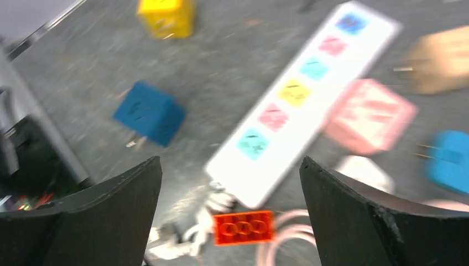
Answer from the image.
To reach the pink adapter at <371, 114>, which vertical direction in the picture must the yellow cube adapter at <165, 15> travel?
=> Down.
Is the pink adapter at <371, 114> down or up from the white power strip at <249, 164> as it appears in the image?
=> Up.
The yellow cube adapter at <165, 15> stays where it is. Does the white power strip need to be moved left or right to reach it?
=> Left.
